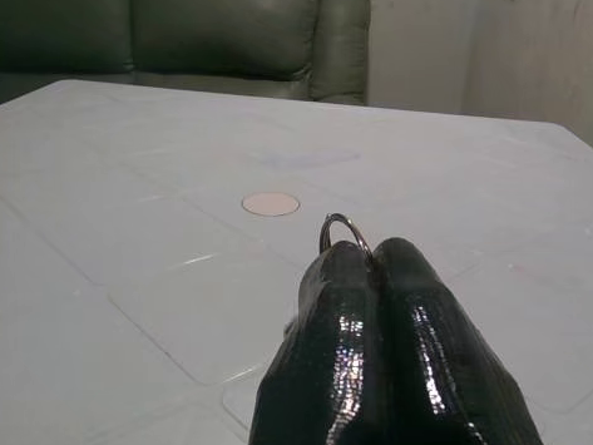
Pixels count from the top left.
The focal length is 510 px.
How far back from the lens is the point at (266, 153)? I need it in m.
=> Looking through the camera, the point at (266, 153) is about 0.563 m away.
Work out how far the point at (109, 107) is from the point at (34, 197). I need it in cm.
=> The point at (109, 107) and the point at (34, 197) sit about 43.0 cm from each other.
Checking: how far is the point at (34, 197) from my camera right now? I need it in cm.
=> The camera is separated from the point at (34, 197) by 43.1 cm.
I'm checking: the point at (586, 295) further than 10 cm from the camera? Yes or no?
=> yes
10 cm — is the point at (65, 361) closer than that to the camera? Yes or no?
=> no
